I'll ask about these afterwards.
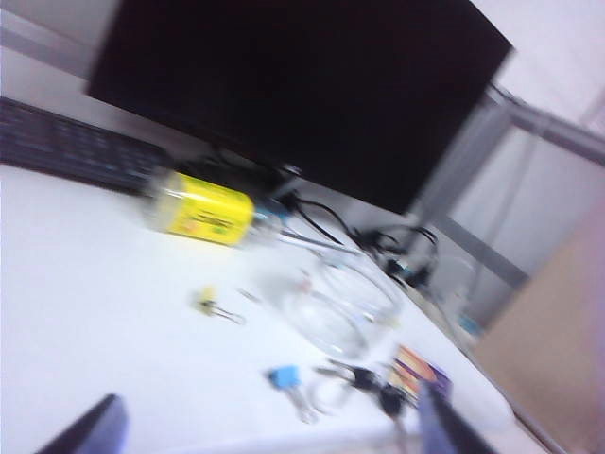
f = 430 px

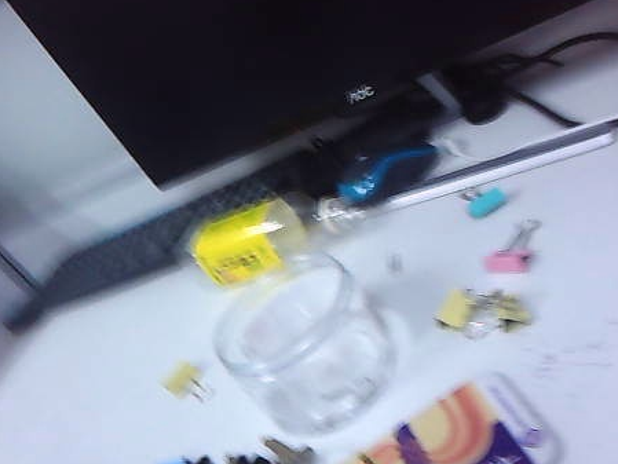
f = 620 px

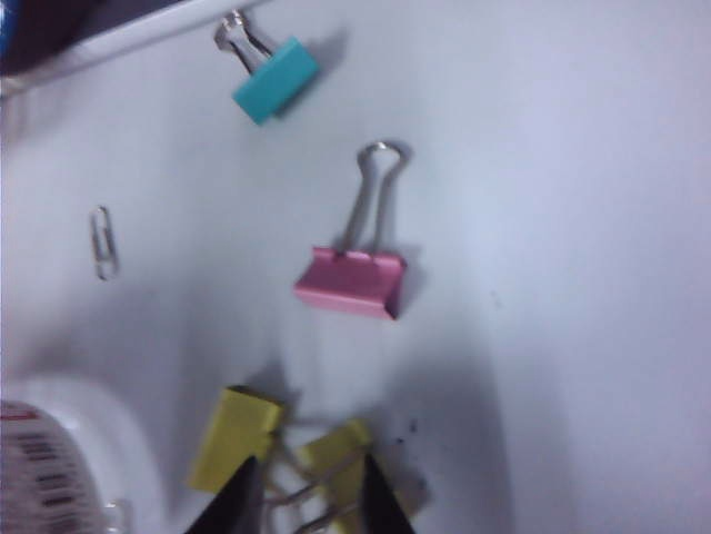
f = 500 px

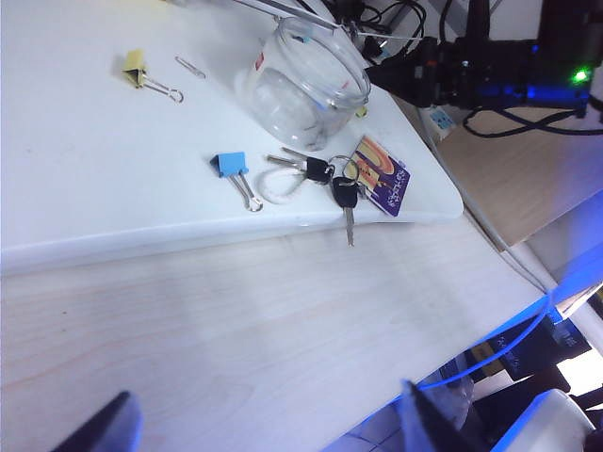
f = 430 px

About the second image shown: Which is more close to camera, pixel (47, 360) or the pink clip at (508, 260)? The pink clip at (508, 260).
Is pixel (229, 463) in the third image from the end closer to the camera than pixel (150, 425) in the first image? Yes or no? No.
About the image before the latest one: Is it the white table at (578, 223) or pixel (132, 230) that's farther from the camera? Pixel (132, 230).
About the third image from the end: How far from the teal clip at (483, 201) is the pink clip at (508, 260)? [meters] About 0.072 m.
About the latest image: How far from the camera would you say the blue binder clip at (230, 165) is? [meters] About 0.311 m.
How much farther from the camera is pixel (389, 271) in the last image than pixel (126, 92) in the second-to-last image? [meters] 0.275 m.
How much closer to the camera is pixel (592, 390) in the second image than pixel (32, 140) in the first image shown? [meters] 0.110 m.
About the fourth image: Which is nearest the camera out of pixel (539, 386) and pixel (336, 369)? Pixel (336, 369).
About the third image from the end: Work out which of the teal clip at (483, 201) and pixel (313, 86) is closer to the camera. The teal clip at (483, 201).
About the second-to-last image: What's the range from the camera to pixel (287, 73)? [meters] About 0.150 m.
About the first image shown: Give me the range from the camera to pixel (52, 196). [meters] About 0.404 m.
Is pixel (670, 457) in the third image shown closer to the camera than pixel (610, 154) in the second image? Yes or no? Yes.
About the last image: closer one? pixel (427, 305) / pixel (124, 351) Pixel (124, 351).
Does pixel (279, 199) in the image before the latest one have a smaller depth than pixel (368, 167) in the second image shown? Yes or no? Yes.
